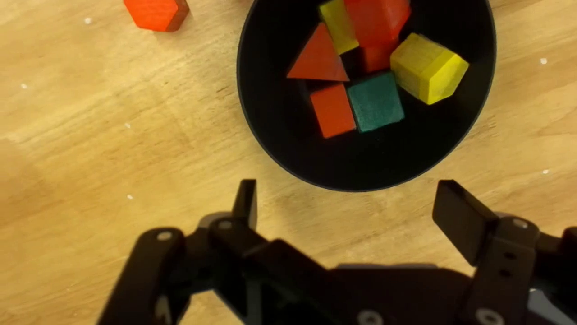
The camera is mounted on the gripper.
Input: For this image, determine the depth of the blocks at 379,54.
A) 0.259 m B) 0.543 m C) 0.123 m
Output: A)
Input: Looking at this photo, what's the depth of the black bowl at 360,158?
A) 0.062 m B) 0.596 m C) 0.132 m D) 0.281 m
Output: D)
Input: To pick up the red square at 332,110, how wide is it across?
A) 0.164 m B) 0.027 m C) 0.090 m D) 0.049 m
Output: B)
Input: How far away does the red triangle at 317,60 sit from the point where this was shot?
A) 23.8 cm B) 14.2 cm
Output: A)
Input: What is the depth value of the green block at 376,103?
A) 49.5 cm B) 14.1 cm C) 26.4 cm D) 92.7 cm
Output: C)
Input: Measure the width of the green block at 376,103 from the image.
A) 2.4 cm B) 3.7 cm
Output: B)
